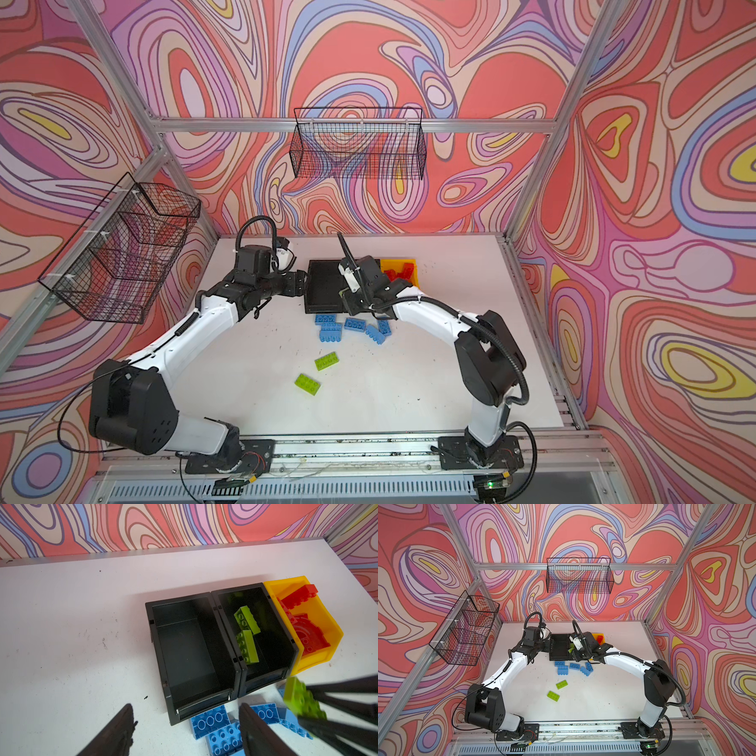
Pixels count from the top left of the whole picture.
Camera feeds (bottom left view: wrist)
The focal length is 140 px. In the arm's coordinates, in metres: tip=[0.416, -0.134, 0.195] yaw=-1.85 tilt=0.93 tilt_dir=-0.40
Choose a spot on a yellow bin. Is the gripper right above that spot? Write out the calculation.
Yellow bin: at (328, 621)
Where the gripper would land: (170, 709)
Gap right in the picture ≈ 0.322 m
Gap up in the picture ≈ 0.151 m
Picture right, in the arm's axes = (cos(yaw), sin(yaw)) = (cos(-1.85), sin(-1.85)) = (-0.276, -0.961)
Picture up, in the arm's axes = (-sin(yaw), cos(yaw)) = (0.961, -0.276)
Move = gap right × picture right + gap up × picture up = 0.322 × (-0.276, -0.961) + 0.151 × (0.961, -0.276) = (0.056, -0.351) m
Target = tip + move = (0.416, -0.134) + (0.056, -0.351) = (0.472, -0.485) m
Length of the move = √(0.056² + (-0.351)²) = 0.355 m
Lined up (within 0.02 m)? 0.355 ≥ 0.02, so no
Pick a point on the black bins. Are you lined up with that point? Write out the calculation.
Black bins: at (186, 649)
Where the gripper would land: (170, 709)
Gap right in the picture ≈ 0.034 m
Gap up in the picture ≈ 0.102 m
Picture right, in the arm's axes = (cos(yaw), sin(yaw)) = (cos(-1.85), sin(-1.85)) = (-0.276, -0.961)
Picture up, in the arm's axes = (-sin(yaw), cos(yaw)) = (0.961, -0.276)
Move = gap right × picture right + gap up × picture up = 0.034 × (-0.276, -0.961) + 0.102 × (0.961, -0.276) = (0.089, -0.061) m
Target = tip + move = (0.416, -0.134) + (0.089, -0.061) = (0.505, -0.195) m
Length of the move = √(0.089² + (-0.061)²) = 0.108 m
Lined up (within 0.02 m)? 0.108 ≥ 0.02, so no
